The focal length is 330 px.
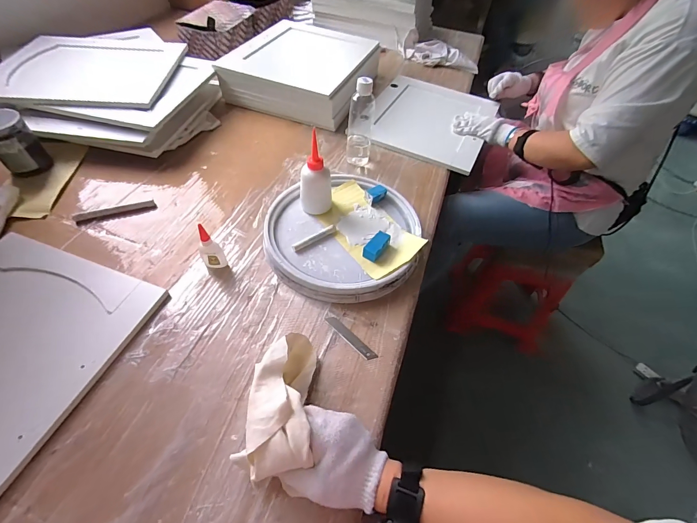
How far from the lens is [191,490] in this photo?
1.322 feet

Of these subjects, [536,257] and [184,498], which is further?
[536,257]

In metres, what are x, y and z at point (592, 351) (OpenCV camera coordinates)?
(0.983, 0.363, 1.350)

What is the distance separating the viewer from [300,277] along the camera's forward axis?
1.851ft

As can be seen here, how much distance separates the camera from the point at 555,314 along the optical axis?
4.614ft

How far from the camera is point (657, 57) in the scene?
627 mm

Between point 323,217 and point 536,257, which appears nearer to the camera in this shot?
point 323,217

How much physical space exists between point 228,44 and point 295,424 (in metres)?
1.140

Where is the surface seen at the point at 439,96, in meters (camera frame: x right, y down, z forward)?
(0.279, -0.505, 1.022)

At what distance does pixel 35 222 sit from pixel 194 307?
39.5 centimetres

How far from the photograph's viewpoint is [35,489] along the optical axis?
39.5 cm

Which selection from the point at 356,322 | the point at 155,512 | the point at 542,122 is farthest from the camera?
the point at 542,122

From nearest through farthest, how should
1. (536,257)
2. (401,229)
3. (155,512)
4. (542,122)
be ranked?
1. (155,512)
2. (401,229)
3. (542,122)
4. (536,257)

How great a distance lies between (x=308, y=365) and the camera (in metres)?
0.493

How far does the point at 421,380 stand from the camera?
132.0cm

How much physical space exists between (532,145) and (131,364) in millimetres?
921

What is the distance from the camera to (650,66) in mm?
635

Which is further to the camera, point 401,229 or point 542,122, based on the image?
point 542,122

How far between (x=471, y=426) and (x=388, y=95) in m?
1.180

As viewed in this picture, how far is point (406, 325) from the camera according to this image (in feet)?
1.822

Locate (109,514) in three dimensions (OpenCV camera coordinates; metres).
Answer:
(-0.274, 0.290, 0.383)

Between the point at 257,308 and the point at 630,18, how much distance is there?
95.3 centimetres

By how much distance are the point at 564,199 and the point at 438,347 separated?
734 millimetres
